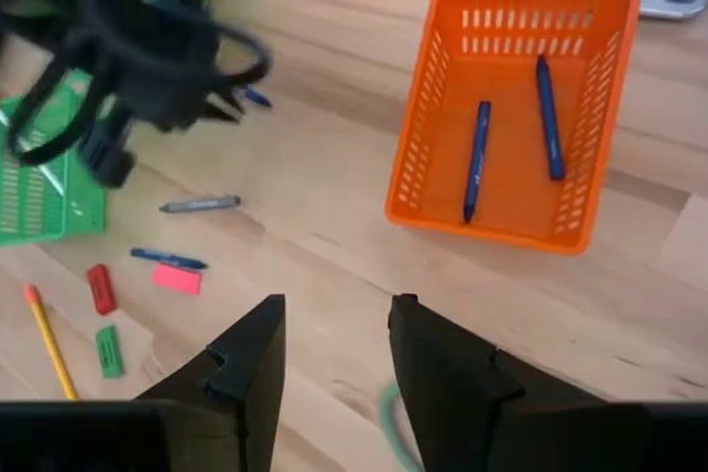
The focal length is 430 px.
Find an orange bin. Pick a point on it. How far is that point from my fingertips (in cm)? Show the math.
Where the fingertips would meet: at (343, 312), depth ≈ 10.9 cm
Orange bin: at (487, 37), depth ≈ 29.2 cm
Ahead = object depth − fingertip depth = 29.2 − 10.9 = 18.3 cm
Right of the fingertips ≈ 11.7 cm
Down from the fingertips ≈ -15.9 cm
Total distance = √(ahead² + right² + down²) = √(18.3² + 11.7² + (-15.9)²) = 26.9 cm
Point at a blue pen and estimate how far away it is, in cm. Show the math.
Pixel: (543, 71)
Edge pixels: (540, 55), (558, 179)
Span in pixels = √((558 − 540)² + (179 − 55)²) = 125 px
Physical span ≈ 8.8 cm
Depth = focal length × physical span / span in pixels = 430 × 8.8 / 125 = 30.3 cm
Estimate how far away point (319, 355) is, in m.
0.336
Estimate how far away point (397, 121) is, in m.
0.334
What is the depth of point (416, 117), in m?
0.279
